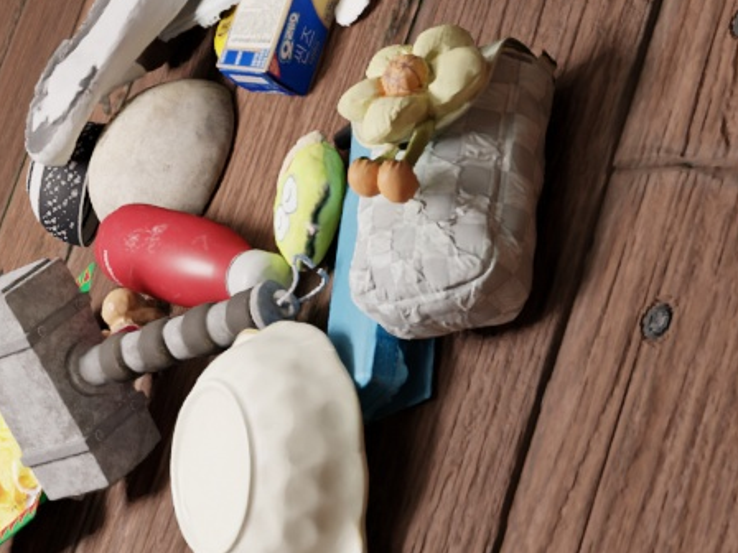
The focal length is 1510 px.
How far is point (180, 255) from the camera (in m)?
1.137
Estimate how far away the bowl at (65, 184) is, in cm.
144.6
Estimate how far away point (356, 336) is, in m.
0.947
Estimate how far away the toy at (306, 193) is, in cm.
108.1
